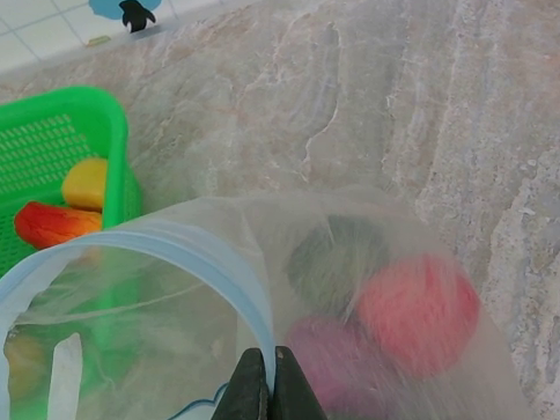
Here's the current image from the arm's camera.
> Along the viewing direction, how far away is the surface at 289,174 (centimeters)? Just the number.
40.1
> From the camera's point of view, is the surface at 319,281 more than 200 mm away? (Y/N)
Y
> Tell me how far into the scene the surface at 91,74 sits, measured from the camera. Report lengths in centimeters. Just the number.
52.8
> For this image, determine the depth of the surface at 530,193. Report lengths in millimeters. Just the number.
344
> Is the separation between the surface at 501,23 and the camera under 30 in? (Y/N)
Y
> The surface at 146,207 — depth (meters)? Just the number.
0.421
